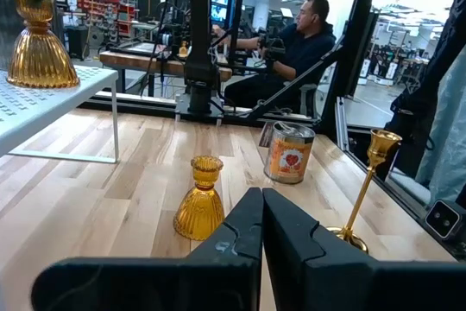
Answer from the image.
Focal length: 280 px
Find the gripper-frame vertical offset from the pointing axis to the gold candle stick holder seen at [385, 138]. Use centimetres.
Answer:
2.7 cm down
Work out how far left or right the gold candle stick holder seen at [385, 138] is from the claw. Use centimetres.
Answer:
14.9 cm right
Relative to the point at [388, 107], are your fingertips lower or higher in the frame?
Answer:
lower
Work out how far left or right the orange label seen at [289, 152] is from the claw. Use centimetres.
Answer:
8.0 cm right
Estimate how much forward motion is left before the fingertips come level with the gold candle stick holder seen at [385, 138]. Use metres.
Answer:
0.193 m
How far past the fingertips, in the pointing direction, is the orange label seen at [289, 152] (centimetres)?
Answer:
36.5 cm
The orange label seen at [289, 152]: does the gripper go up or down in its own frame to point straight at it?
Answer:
down
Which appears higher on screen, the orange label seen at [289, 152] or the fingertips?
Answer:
the orange label seen at [289, 152]
